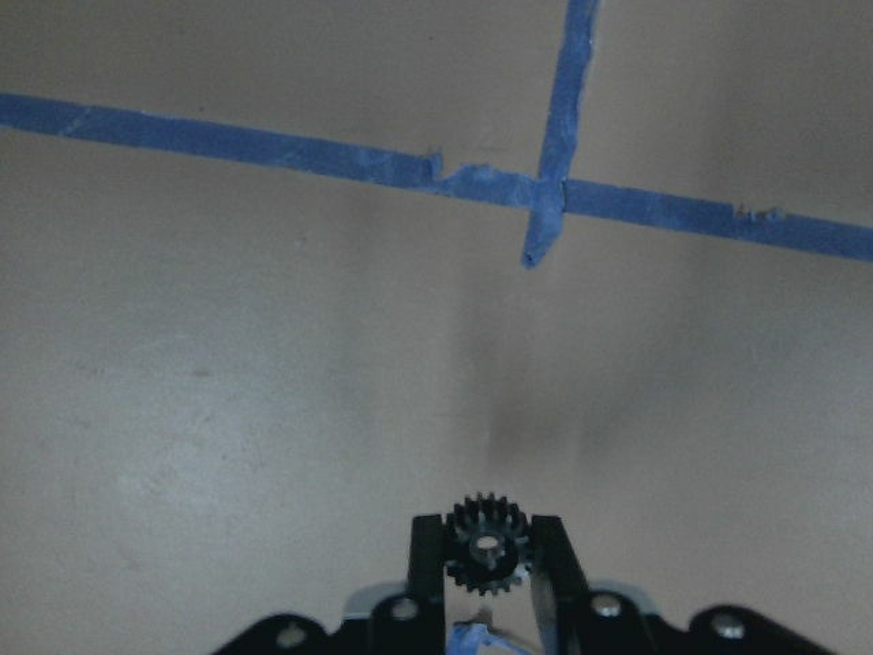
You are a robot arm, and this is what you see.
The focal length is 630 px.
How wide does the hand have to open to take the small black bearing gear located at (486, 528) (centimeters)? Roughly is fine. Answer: 2
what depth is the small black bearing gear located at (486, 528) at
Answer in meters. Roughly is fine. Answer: 0.15
